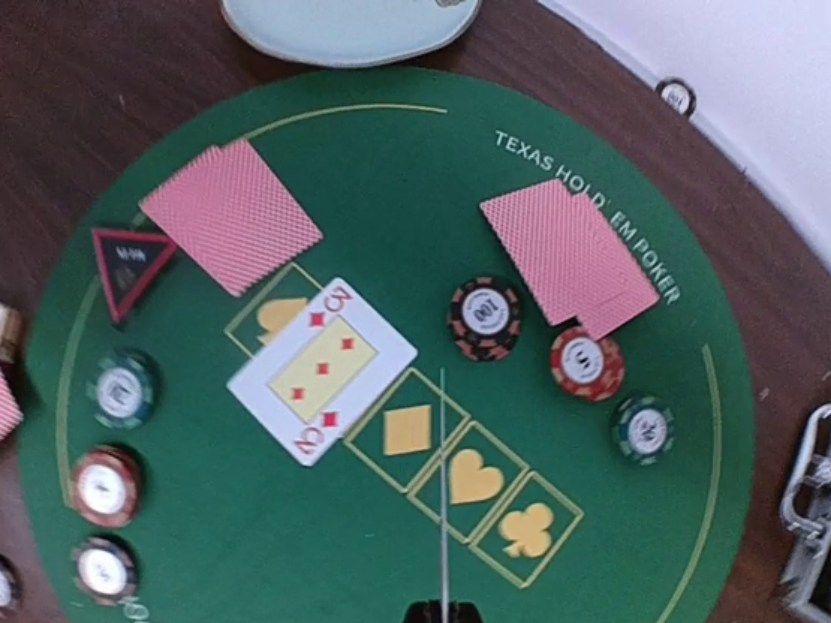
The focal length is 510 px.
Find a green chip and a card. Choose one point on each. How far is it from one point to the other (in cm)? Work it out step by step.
Green chip: at (643, 430), depth ~ 28.6 cm
Card: at (313, 381), depth ~ 27.1 cm
Offset in the image plane ~ 19.4 cm
Depth offset = 28.6 - 27.1 = 1.5 cm
Straight-line distance = sqrt(offset in the image plane**2 + depth offset**2) = sqrt(19.4**2 + 1.5**2) = 19.5 cm
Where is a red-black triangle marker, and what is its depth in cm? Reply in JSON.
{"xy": [131, 258], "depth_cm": 25.4}
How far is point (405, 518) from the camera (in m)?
0.266
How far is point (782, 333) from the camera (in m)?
0.335
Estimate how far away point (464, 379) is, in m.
0.284
